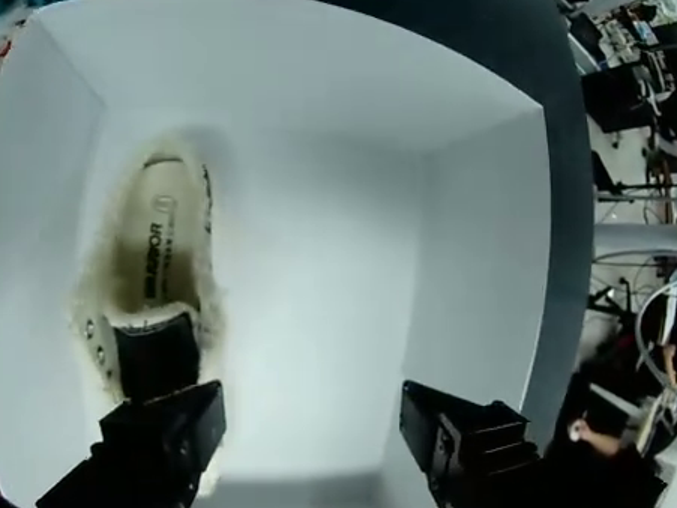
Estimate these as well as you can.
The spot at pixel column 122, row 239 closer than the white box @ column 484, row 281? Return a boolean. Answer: true
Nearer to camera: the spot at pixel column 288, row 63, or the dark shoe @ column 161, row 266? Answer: the spot at pixel column 288, row 63
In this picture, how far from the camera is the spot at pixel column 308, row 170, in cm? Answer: 24.9 centimetres
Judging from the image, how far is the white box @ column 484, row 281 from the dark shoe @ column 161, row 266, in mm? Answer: 216 millimetres
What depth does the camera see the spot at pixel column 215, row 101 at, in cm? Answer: 20.2 centimetres
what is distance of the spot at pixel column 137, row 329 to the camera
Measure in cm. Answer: 13.4 centimetres
